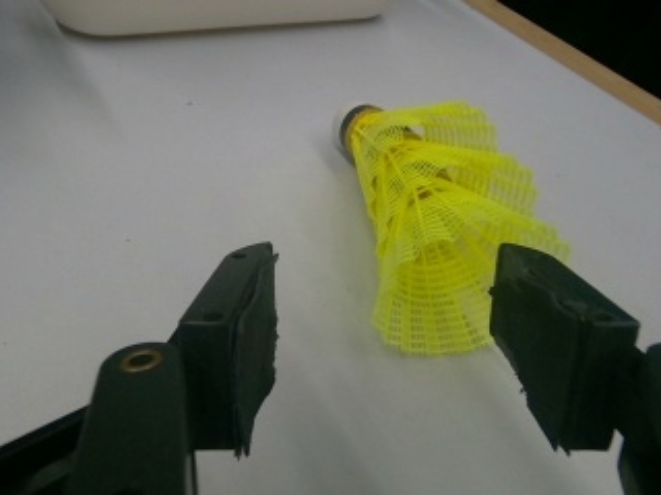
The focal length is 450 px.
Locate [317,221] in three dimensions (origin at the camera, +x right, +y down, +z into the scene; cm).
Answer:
(-0.6, -1.1, 20.0)

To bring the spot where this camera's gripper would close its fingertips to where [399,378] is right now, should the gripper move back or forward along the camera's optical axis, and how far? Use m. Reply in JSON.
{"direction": "forward", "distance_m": 0.044}

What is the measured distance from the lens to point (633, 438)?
66 millimetres

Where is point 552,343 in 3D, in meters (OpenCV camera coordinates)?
(0.039, 0.017, 0.077)

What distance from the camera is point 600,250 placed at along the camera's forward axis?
214mm

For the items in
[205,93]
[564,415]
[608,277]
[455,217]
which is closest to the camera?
[564,415]

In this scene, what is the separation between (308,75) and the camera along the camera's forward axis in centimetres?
28.1

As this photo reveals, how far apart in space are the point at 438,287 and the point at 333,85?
16.3 centimetres

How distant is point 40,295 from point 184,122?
113 mm

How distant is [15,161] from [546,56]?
0.38 meters

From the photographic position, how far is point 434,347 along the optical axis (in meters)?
0.16

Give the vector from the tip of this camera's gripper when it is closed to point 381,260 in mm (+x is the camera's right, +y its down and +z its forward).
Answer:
(5, -4, 45)

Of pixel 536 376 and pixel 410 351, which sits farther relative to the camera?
pixel 410 351

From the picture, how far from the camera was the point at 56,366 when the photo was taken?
0.14 m

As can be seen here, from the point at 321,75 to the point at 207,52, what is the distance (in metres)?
0.07

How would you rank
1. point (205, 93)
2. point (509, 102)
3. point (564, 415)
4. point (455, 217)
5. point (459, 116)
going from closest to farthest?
point (564, 415) → point (455, 217) → point (459, 116) → point (205, 93) → point (509, 102)

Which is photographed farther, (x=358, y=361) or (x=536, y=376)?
(x=358, y=361)

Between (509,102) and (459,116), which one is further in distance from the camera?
(509,102)

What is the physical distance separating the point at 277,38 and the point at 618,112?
248 mm

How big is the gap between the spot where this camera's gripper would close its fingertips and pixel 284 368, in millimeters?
59

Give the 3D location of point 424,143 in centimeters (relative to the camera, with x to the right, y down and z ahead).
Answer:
(3.5, -3.9, 16.6)

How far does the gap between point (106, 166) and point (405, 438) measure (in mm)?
170

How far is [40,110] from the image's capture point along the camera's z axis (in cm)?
22.1

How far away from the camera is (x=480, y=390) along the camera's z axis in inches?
6.17

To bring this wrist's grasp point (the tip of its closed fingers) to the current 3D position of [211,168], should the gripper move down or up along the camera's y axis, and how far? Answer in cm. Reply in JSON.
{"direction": "up", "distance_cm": 4.6}

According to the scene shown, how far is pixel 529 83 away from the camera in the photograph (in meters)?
0.32

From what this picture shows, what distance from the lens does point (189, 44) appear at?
283 mm
